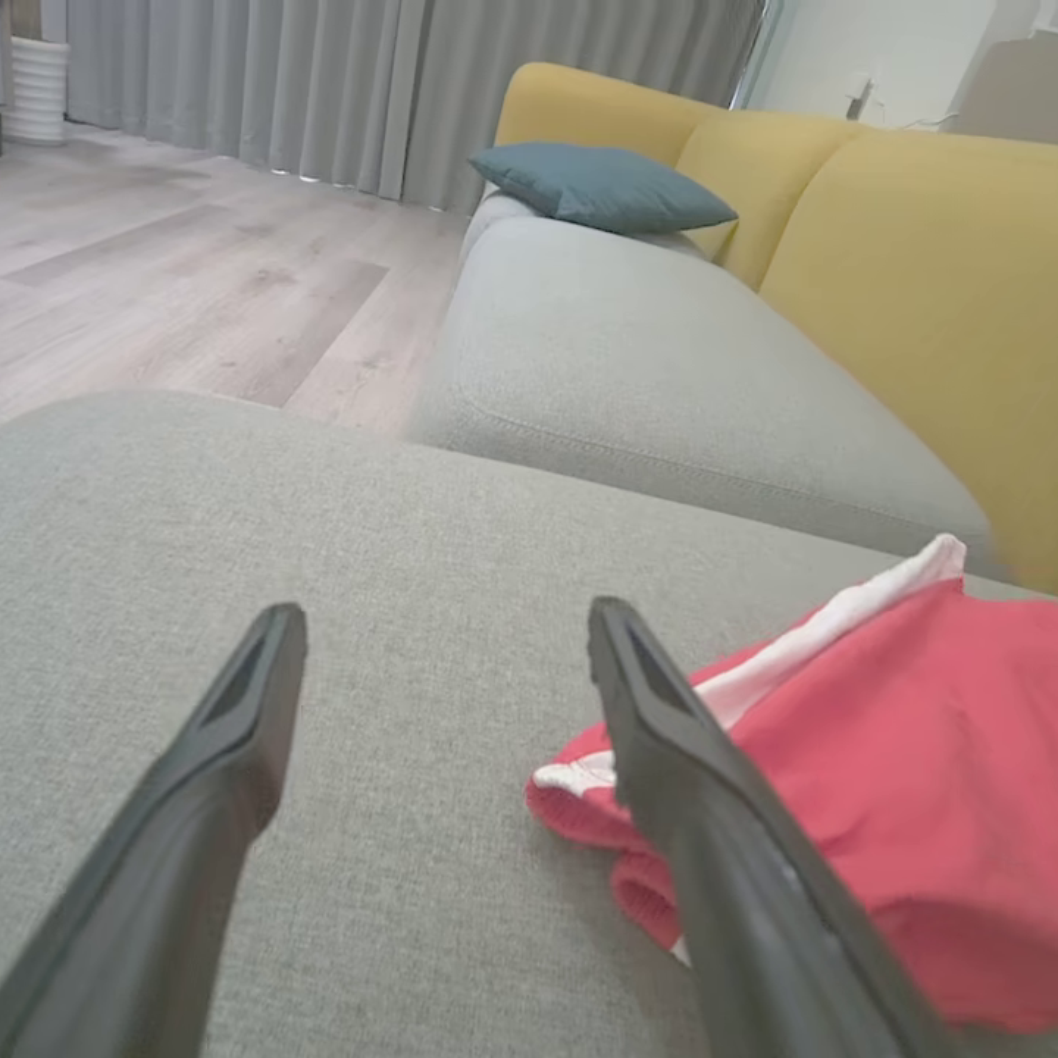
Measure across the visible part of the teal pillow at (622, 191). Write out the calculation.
Actual size ≈ 64.4 cm
Edges: (470, 161), (735, 214)
Apparent size = √((735 − 470)² + (214 − 161)²) = 270 px
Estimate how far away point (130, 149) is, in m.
3.119
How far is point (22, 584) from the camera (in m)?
0.277
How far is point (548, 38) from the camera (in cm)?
309.1
